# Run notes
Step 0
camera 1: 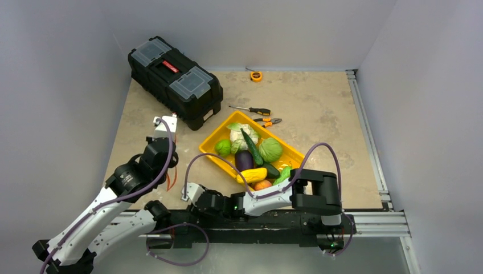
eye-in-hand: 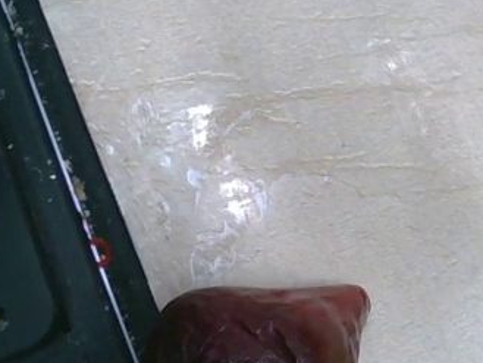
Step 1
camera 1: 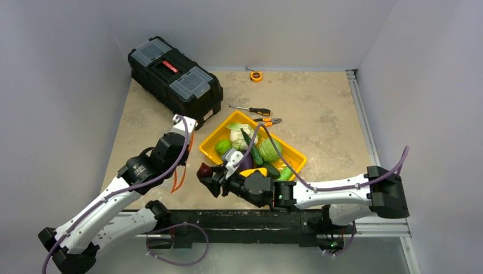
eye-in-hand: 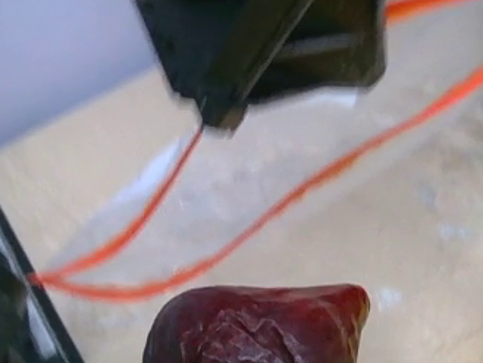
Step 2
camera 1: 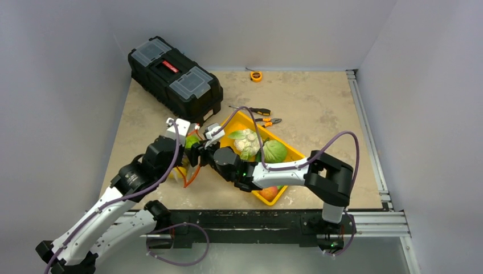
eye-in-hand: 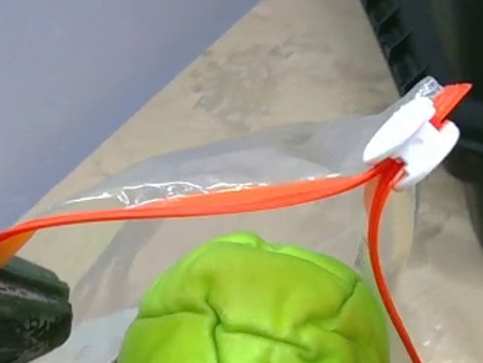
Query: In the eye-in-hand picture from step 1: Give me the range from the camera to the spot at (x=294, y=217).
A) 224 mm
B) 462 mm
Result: B
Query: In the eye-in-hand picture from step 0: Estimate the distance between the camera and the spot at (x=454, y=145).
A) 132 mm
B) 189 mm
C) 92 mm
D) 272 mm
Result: B
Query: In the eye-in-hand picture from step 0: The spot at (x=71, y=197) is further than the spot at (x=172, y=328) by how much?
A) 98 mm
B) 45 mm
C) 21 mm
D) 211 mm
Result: B
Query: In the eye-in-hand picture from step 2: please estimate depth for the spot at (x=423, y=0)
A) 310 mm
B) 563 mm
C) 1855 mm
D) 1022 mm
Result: A
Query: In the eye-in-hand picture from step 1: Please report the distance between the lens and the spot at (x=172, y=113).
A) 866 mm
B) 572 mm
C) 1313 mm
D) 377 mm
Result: B
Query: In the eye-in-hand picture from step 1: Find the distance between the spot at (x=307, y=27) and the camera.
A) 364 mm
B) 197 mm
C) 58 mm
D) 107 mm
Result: B
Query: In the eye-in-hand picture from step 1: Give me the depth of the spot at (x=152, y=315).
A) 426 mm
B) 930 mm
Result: A
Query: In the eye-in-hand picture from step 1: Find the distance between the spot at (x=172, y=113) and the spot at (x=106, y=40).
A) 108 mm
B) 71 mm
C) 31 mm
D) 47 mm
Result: A
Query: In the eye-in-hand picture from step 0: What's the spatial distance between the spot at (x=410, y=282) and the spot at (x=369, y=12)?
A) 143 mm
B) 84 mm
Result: B
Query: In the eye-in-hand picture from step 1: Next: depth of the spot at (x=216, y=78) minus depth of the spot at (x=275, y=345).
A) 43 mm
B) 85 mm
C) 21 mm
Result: A
